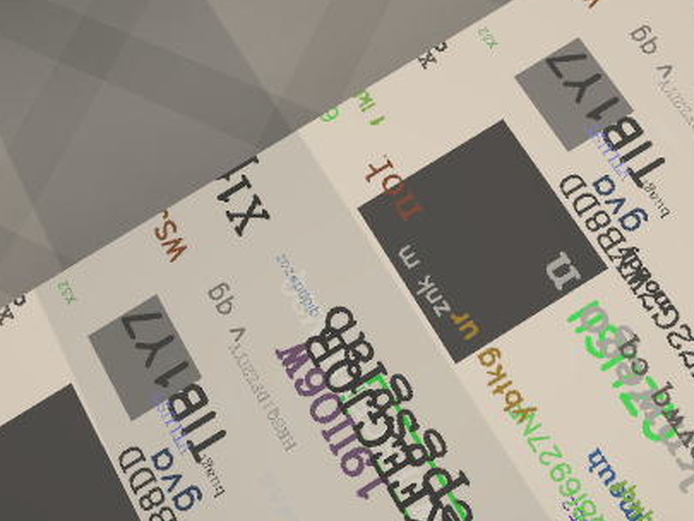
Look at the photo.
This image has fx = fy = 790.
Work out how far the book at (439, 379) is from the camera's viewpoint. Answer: 14.0 cm
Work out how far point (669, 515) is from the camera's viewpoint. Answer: 13.1 cm
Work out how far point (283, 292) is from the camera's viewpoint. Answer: 14.6 cm
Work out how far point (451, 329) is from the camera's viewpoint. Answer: 14.1 cm
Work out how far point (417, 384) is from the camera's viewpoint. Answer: 14.0 cm
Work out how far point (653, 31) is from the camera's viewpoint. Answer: 14.8 cm
